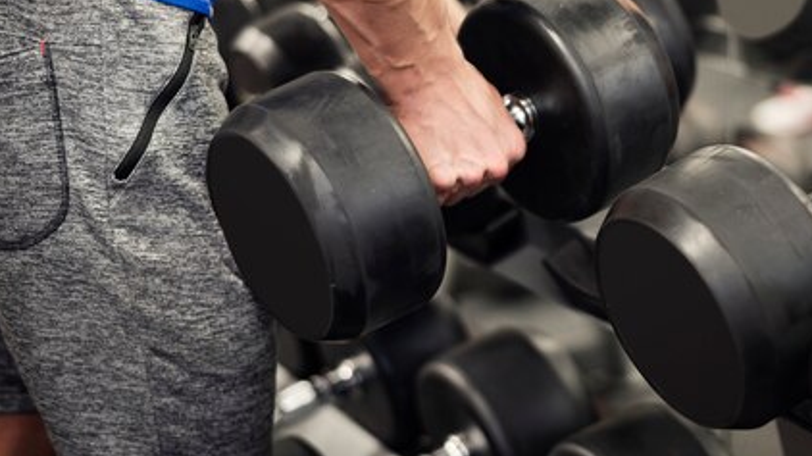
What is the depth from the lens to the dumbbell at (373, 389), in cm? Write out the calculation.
Edge pixels: (437, 300), (375, 438)
Real size parallel to the image plane ≈ 19.8 cm
Apparent size = √((437 - 375)² + (438 - 300)²) = 151 px
Focal length ≈ 1210 px
Depth = focal length · real size / apparent size = 1210 · 19.8 / 151 = 158.7 cm
